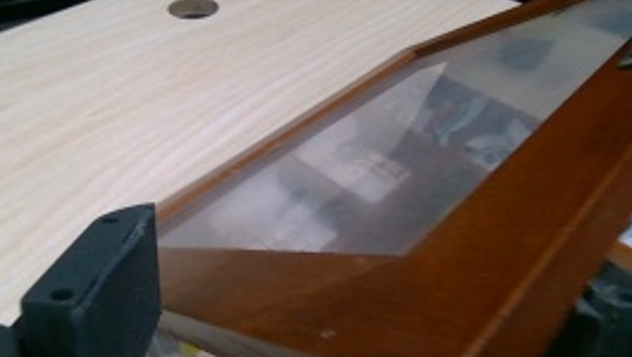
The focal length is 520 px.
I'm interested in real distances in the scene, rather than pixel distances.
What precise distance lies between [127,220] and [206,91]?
338 mm

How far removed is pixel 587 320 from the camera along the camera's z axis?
0.07 meters

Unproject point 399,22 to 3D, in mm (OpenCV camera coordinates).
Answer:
(78, -148, 513)

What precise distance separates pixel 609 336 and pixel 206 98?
365mm

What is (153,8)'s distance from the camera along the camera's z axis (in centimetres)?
50.7

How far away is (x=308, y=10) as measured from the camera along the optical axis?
0.52 meters

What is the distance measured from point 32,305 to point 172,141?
0.31 m

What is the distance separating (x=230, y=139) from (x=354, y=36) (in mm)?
185

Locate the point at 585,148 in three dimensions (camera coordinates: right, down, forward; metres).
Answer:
(0.041, -0.004, 0.082)

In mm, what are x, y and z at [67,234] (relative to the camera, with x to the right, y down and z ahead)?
(-144, 32, 289)

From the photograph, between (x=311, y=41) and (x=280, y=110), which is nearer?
(x=280, y=110)

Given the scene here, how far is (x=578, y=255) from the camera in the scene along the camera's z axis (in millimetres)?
64

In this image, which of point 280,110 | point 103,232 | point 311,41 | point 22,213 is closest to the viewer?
point 103,232

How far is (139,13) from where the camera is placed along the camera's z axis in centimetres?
49.7

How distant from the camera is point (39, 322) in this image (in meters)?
0.06

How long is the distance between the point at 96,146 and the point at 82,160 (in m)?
0.02

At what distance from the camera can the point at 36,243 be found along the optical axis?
28.2cm

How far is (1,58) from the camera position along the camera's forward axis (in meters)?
0.42

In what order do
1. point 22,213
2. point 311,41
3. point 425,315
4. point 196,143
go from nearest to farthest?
point 425,315 < point 22,213 < point 196,143 < point 311,41

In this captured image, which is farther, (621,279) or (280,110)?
(280,110)

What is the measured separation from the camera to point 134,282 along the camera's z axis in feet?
0.25

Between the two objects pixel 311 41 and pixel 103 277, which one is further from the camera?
pixel 311 41

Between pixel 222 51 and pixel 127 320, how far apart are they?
40.6 cm
